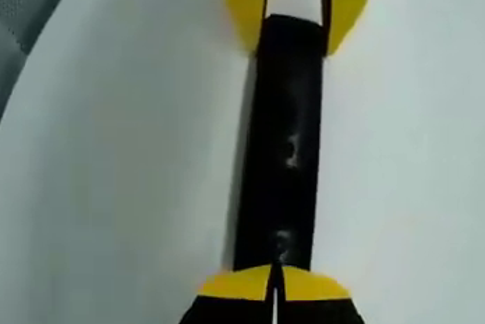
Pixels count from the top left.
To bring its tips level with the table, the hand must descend 0.02 meters.
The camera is 0.16 meters above the table.
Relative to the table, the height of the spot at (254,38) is 0.02 meters.
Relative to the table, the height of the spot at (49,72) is 0.00 meters.
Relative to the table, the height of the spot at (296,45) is 0.02 meters.
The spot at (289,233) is 0.02 meters above the table.
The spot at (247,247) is 0.02 meters above the table.
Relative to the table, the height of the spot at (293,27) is 0.02 meters.
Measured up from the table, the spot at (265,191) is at 0.02 meters.
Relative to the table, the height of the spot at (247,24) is 0.03 meters.
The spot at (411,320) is 0.00 meters above the table.
